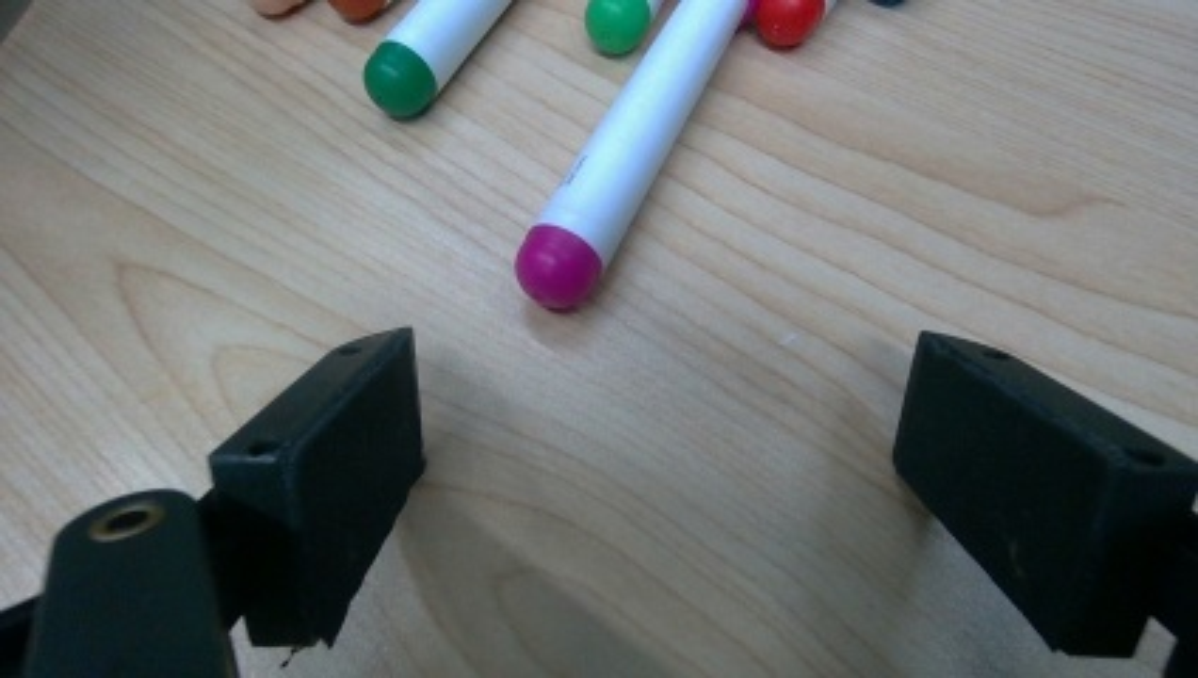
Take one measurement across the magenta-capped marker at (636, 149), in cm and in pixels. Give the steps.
Actual size ≈ 1.4 cm
Edge pixels: (598, 128), (662, 164)
Size in the image = √((662 − 598)² + (164 − 128)²) = 73 px
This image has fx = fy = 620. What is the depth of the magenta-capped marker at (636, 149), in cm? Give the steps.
Depth = focal length × actual size / size in the image = 620 × 1.4 / 73 = 11.9 cm
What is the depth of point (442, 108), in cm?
14.2
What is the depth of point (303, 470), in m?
0.061
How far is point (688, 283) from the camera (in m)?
0.119
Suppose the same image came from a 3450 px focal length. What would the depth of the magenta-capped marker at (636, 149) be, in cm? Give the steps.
Depth = focal length × actual size / size in the image = 3450 × 1.4 / 73 = 66.2 cm
